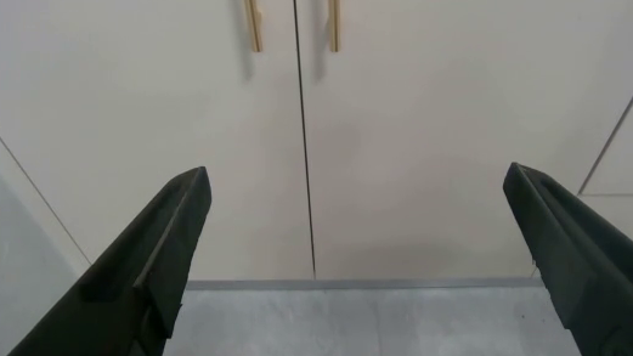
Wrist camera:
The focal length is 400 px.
### Which is more close to camera, the point at (616, 164) or the point at (464, 77)?
The point at (464, 77).

### Tell me how far into the scene the point at (514, 82) sits, measured from the camera. Measure in inches.
17.9 inches.

### Can you tell me which is farther away, the point at (0, 346) or the point at (349, 303)?
The point at (349, 303).

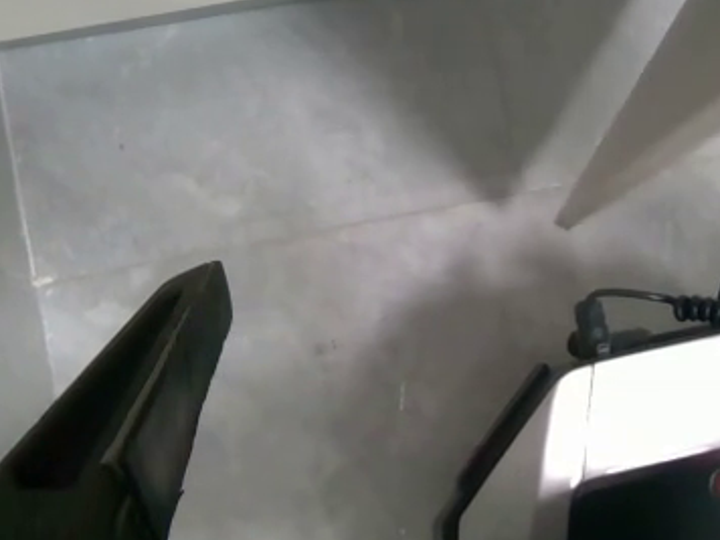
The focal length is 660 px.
### Which is more close to camera, the point at (674, 504) or the point at (306, 458)?
The point at (674, 504).

### Tell me how far into the scene the point at (292, 128) sits, measured from the camera. Measure in inches.
31.0 inches.

